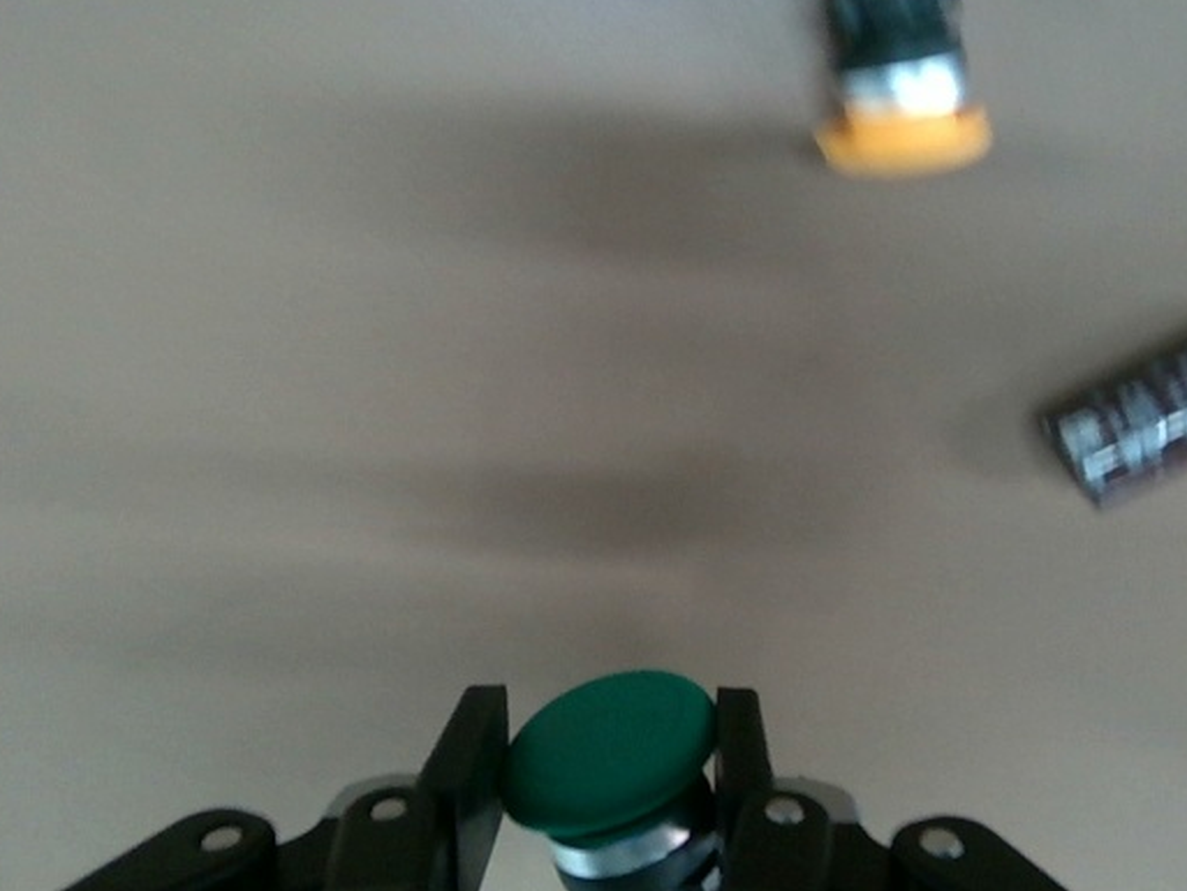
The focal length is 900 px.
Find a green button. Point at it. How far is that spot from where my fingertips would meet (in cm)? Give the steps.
Where the fingertips would meet: at (615, 743), depth ≈ 16.4 cm
Green button: at (609, 750), depth ≈ 14.6 cm
Forward = object depth - fingertip depth = 14.6 - 16.4 = -1.8 cm
Right of the fingertips ≈ 0.0 cm
Down from the fingertips ≈ -0.5 cm
Distance = sqrt(forward^2 + right^2 + down^2) = sqrt((-1.8)^2 + 0.0^2 + (-0.5)^2) = 1.9 cm
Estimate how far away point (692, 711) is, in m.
0.15
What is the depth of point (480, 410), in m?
0.26
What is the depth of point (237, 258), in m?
0.23
